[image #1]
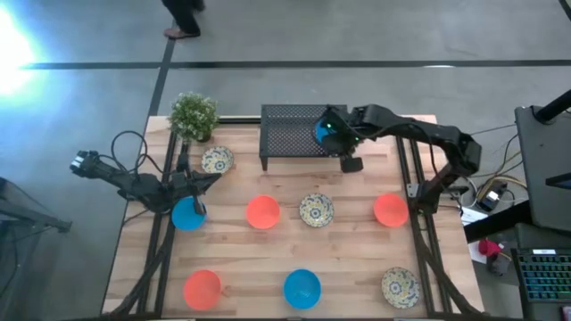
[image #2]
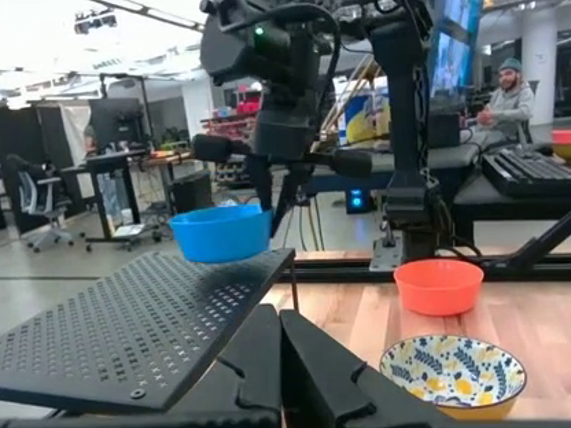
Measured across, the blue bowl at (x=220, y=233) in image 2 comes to 0.109 m.
